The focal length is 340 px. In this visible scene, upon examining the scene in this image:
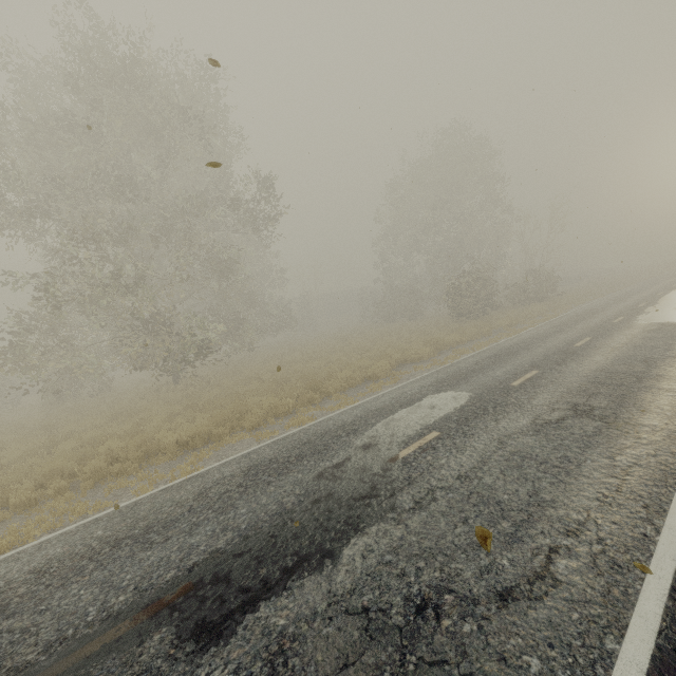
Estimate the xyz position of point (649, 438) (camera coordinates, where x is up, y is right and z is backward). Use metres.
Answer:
(-1.67, 5.16, -5.61)

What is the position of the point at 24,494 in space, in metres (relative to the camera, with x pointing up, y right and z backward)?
(-3.55, -7.08, -7.64)

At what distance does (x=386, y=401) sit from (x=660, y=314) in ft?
47.4

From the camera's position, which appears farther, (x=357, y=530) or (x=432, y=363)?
(x=432, y=363)

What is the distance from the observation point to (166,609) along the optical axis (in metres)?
3.77

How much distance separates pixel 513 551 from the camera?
3.79 m

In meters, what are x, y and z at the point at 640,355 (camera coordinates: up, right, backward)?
(-0.51, 8.88, -9.92)

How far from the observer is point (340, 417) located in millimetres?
9375

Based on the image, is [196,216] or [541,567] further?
[196,216]

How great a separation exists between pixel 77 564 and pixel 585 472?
7.56 m

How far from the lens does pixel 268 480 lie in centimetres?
640

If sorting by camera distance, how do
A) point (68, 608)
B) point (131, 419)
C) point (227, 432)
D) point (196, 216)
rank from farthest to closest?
point (196, 216) > point (131, 419) > point (227, 432) > point (68, 608)

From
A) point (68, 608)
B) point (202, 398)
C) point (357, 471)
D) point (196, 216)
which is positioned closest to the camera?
point (68, 608)

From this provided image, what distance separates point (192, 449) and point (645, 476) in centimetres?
978

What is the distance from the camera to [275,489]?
598cm

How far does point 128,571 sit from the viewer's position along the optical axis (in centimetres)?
453

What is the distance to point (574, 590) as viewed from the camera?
3.25 m

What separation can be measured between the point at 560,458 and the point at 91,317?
60.2 ft

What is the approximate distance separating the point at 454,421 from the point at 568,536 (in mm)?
3593

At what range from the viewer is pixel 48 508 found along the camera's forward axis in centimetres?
739

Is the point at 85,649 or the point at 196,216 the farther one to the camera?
the point at 196,216
